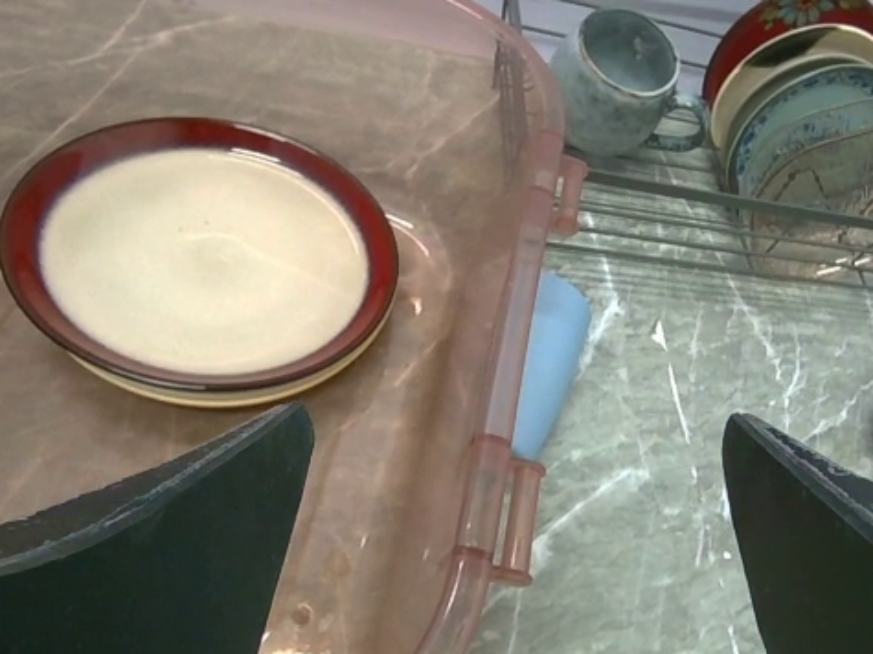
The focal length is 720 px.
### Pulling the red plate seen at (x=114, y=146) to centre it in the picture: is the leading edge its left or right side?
right

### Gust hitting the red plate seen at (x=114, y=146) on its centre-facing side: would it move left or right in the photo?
left

